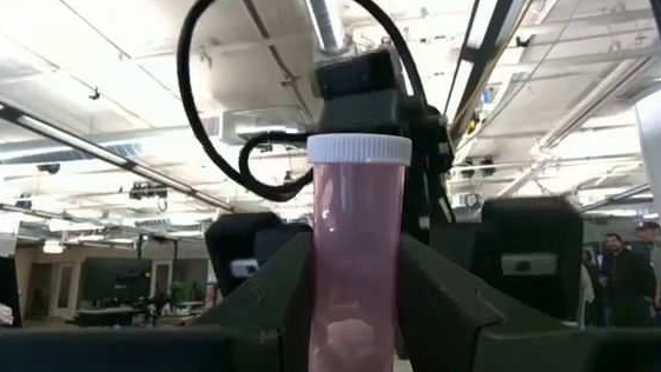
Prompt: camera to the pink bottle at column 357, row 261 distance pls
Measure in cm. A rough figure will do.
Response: I'd say 9cm.

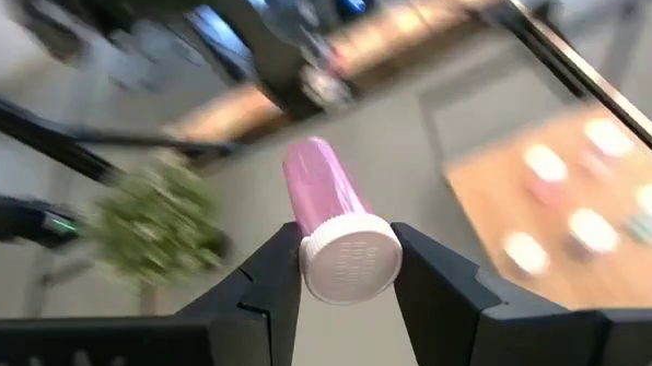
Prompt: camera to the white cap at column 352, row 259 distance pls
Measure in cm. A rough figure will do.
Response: I'd say 9cm.

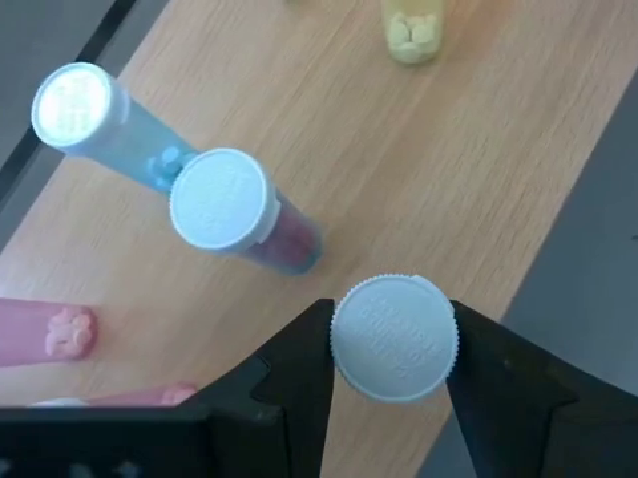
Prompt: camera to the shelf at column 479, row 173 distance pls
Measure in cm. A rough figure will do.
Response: I'd say 15cm.

